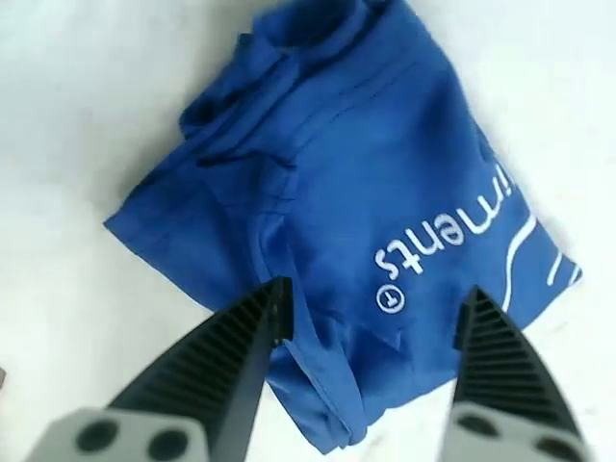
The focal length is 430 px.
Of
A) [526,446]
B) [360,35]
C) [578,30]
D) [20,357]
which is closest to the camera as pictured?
[526,446]

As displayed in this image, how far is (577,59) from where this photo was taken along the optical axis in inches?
7.38

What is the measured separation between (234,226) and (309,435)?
11.1 cm

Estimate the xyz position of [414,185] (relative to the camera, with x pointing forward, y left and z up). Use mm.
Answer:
(182, -41, 19)

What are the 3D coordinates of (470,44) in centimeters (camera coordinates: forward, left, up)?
(18.4, -6.5, 7.9)

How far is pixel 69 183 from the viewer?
0.638 ft

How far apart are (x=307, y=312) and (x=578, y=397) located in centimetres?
16.4

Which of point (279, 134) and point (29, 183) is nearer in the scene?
point (279, 134)

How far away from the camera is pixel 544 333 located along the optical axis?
224 millimetres

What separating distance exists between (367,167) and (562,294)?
0.123m

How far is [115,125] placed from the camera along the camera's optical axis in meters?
0.188

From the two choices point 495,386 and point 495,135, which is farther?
point 495,135

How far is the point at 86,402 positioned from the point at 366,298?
157 millimetres

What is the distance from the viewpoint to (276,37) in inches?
6.69

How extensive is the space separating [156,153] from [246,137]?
0.157 ft

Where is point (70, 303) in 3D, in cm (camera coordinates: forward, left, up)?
(21.1, 11.9, -3.5)

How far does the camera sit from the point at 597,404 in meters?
0.237

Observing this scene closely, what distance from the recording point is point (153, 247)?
7.47 inches

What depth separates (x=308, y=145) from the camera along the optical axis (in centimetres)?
17.1

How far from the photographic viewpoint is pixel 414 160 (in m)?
0.179

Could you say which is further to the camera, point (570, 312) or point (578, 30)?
point (570, 312)

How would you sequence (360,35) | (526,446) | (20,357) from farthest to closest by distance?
(20,357), (360,35), (526,446)

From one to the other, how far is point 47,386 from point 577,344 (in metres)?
0.274
